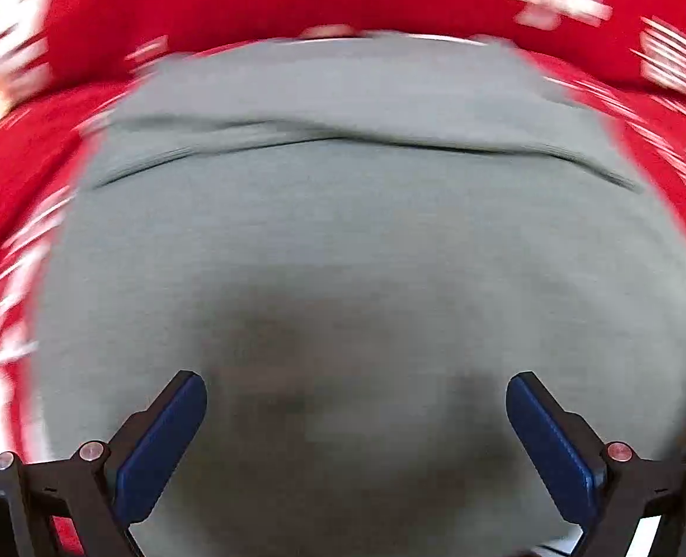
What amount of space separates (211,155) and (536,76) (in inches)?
11.11

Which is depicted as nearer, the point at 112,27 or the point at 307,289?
the point at 307,289

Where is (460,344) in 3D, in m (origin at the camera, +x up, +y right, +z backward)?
(-0.024, 0.042, -0.123)

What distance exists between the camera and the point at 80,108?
32.5 cm

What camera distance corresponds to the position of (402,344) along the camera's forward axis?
4.87 inches

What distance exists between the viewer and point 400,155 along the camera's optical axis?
0.182 m

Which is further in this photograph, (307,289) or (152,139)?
(152,139)

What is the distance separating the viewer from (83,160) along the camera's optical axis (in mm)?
187

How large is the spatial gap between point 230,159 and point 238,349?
110mm

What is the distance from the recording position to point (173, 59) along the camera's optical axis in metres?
0.330

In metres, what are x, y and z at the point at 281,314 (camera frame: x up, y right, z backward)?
(-0.013, -0.022, -0.131)

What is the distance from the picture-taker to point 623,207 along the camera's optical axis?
0.170 meters

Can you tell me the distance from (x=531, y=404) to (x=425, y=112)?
6.96 inches

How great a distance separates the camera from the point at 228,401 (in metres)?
0.113

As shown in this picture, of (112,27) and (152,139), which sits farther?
(112,27)

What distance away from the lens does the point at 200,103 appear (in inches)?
8.52

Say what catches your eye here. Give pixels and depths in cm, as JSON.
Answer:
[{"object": "grey garment", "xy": [352, 251], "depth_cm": 14.7}]

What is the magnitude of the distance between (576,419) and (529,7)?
0.551m
